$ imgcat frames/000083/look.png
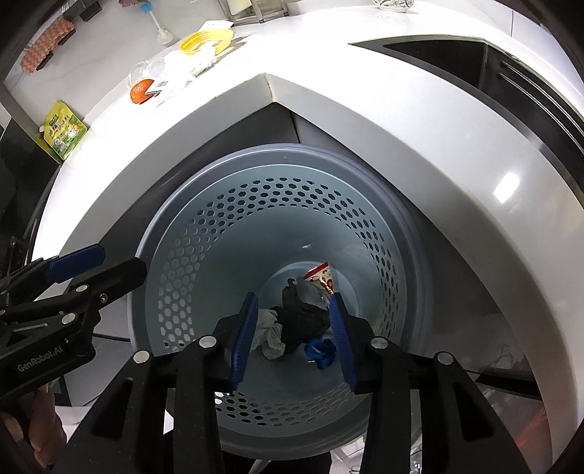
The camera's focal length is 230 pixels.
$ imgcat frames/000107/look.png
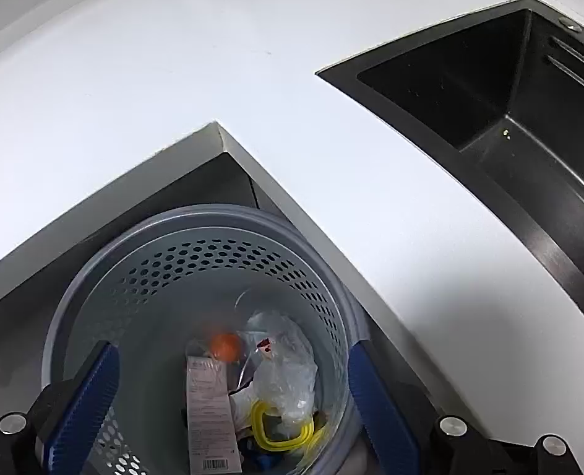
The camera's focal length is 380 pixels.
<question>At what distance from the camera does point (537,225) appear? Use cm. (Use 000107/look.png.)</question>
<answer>20.7</answer>
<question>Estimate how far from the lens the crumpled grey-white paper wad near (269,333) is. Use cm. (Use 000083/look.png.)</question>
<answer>33.4</answer>
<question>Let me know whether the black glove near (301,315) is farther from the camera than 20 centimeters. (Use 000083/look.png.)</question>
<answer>yes</answer>
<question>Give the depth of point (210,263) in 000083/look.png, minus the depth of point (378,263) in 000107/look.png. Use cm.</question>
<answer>8.0</answer>
